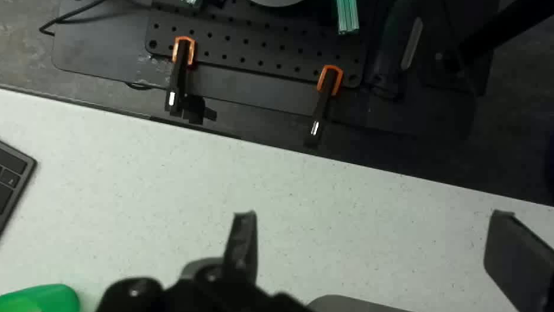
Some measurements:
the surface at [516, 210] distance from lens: 483 millimetres
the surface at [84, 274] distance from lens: 527 millimetres
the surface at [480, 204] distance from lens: 490 millimetres
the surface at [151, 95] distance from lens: 1481 millimetres
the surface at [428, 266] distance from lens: 491 millimetres
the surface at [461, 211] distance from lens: 490 millimetres
